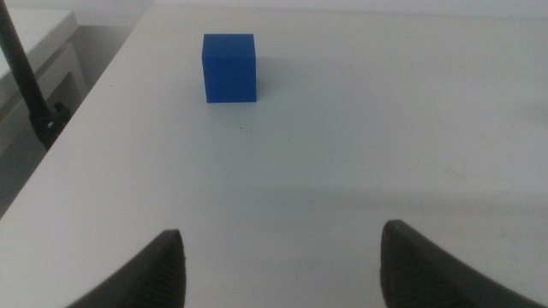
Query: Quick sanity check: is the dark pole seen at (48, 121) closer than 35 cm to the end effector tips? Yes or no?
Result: no
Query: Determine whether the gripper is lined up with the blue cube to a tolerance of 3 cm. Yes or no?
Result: no
